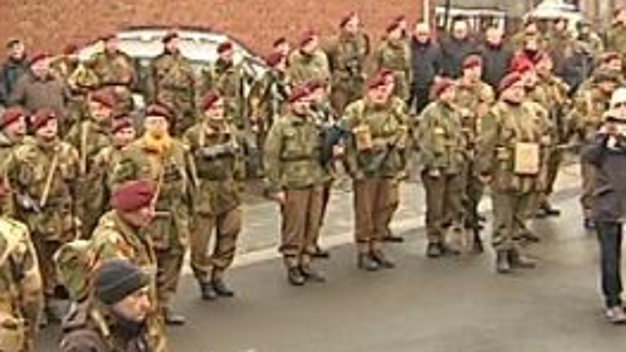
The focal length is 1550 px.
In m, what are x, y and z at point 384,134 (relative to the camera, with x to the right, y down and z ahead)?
(0.68, -0.40, 14.83)

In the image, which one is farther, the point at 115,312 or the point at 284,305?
the point at 284,305

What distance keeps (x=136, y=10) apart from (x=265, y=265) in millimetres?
14894

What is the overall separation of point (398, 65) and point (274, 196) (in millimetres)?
5805

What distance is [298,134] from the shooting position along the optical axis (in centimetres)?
1441

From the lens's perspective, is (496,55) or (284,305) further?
(496,55)

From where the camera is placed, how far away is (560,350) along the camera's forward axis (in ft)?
38.2

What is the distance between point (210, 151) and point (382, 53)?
7160 millimetres

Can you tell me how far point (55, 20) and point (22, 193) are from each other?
1720cm

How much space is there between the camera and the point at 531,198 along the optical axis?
49.3ft

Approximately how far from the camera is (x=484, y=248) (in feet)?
51.6

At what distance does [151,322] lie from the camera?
8.03 metres

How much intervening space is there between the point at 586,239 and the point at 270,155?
372 centimetres

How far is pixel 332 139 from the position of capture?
14.5 metres

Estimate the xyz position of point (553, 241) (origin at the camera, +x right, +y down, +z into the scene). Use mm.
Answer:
(2463, 670, 16003)

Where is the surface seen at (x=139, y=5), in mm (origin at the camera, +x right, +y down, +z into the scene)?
(-3306, -3239, 29258)

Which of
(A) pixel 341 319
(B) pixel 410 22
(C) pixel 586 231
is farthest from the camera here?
(B) pixel 410 22

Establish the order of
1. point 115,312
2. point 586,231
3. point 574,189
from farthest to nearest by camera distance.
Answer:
point 574,189 → point 586,231 → point 115,312

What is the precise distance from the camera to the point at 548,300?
525 inches

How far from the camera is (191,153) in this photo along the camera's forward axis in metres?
13.5

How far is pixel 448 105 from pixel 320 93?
138 centimetres

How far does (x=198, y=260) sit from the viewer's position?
1373 cm

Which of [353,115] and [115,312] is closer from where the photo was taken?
[115,312]
